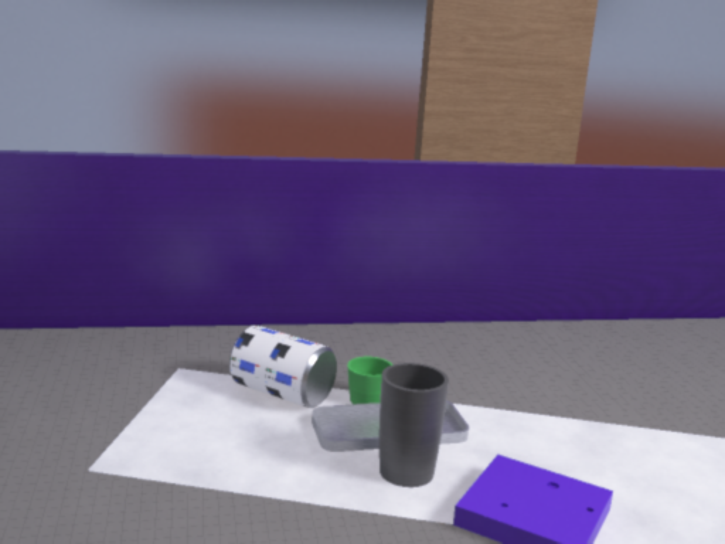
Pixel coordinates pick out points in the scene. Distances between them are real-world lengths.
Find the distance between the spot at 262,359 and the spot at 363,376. 118 mm.
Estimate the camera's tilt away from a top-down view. 72 degrees.
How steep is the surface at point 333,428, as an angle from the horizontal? 1 degree.
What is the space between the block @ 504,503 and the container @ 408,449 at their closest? 46 mm.
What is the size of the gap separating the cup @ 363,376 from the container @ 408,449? 103 mm.
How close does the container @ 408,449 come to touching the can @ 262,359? 122 mm.
